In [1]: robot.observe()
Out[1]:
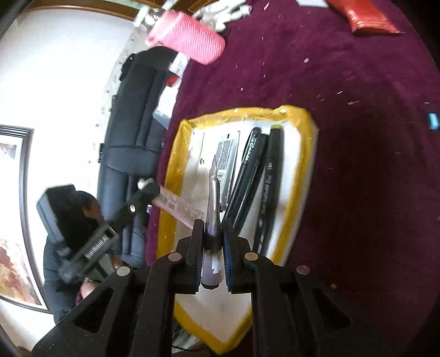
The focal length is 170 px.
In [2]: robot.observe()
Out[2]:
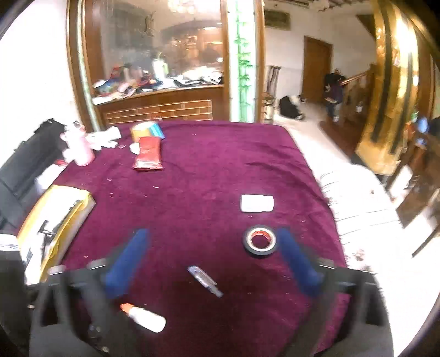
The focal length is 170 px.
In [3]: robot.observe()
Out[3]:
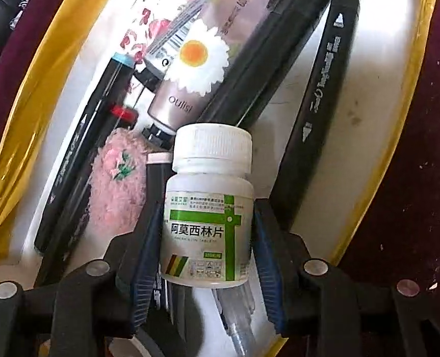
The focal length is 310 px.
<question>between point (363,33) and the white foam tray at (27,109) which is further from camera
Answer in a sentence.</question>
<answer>The white foam tray at (27,109) is the more distant one.</answer>
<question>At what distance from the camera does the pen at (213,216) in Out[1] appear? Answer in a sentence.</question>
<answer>That's 4.7 inches.</answer>
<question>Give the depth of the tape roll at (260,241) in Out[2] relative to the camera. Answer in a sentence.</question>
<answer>I'd estimate 10.7 inches.</answer>
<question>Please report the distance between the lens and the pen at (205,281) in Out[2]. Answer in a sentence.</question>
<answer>I'd estimate 8.7 inches.</answer>
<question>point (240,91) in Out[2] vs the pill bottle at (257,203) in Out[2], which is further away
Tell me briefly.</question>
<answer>Looks like point (240,91) in Out[2].</answer>
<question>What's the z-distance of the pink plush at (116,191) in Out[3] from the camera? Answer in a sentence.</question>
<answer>I'd say 5.6 inches.</answer>
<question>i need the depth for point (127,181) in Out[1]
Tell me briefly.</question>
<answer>41.1 inches, roughly.</answer>
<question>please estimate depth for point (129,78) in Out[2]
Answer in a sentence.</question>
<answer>Its depth is about 46.2 inches.</answer>
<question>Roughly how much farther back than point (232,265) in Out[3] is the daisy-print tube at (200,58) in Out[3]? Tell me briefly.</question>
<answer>Estimated 1.4 inches.</answer>
